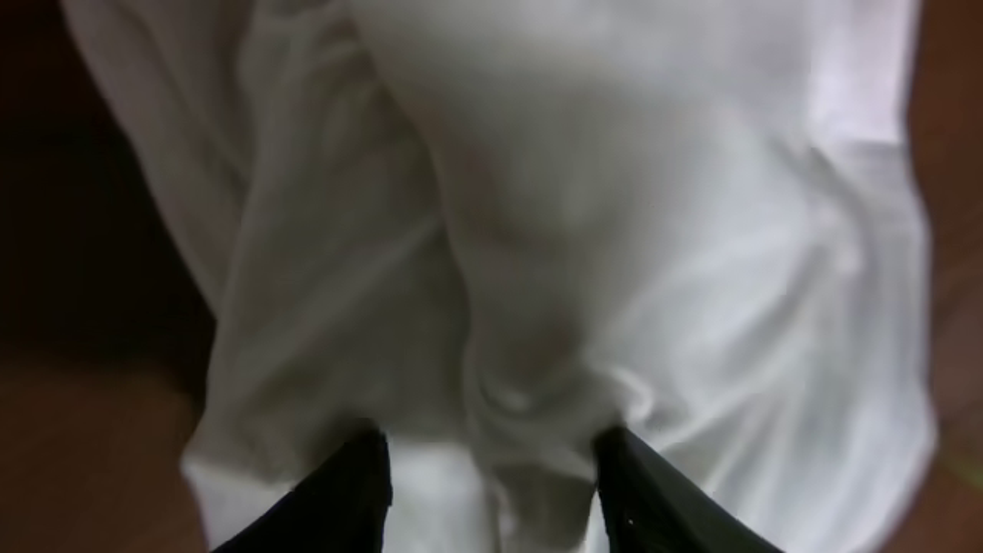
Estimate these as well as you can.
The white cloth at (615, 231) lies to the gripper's right.
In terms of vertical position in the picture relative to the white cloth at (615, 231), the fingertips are further down.
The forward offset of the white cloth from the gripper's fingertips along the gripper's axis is 4 cm.
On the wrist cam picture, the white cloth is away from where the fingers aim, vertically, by 3 cm up.
